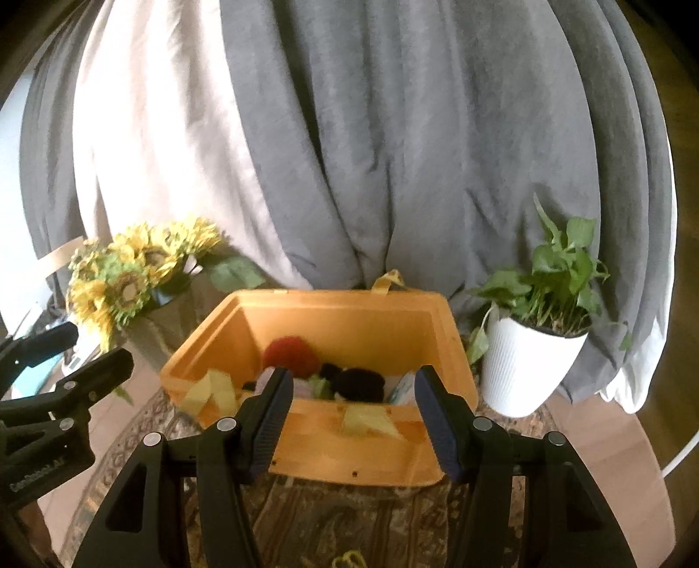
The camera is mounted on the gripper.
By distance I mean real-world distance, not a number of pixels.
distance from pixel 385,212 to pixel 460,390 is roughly 10.7 in
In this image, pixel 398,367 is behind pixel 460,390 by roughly 7.1 in.
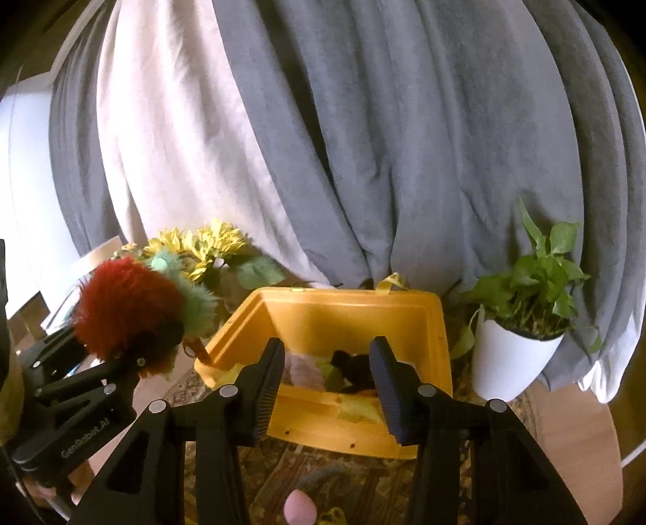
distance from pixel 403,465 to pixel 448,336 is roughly 10.1 in
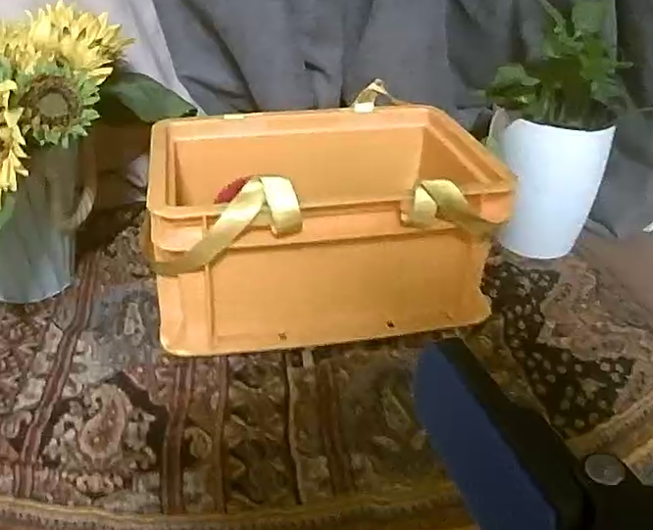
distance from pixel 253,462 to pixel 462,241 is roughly 9.4 in
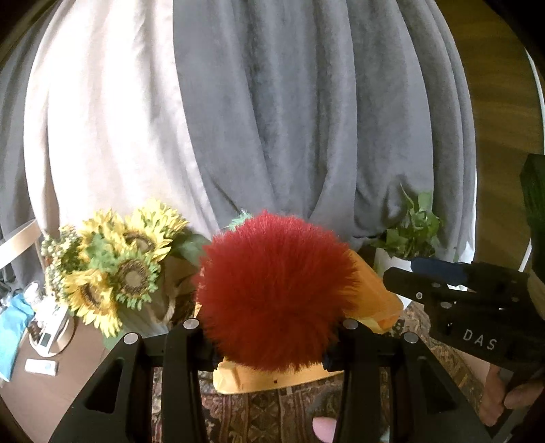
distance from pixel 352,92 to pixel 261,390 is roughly 21.2 in
